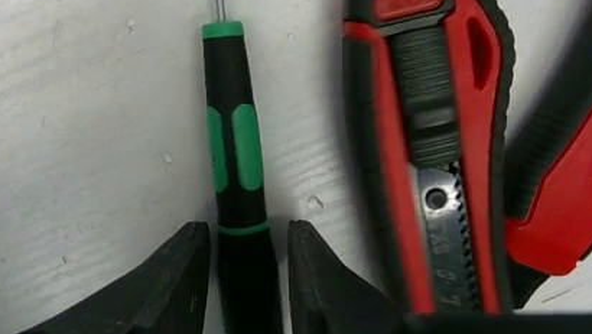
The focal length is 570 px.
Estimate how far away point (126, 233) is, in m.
0.135
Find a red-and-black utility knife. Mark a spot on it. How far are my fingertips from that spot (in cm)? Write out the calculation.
Where the fingertips would meet: at (245, 232), depth ≈ 14.9 cm
Red-and-black utility knife: at (425, 117), depth ≈ 11.7 cm
Ahead = object depth - fingertip depth = 11.7 - 14.9 = -3.2 cm
Right of the fingertips ≈ 3.9 cm
Down from the fingertips ≈ -2.7 cm
Distance = √(ahead² + right² + down²) = √((-3.2)² + 3.9² + (-2.7)²) = 5.7 cm
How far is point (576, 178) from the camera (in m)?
0.128
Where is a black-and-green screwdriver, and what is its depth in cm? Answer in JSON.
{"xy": [240, 155], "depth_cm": 12.4}
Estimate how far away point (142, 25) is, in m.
0.123
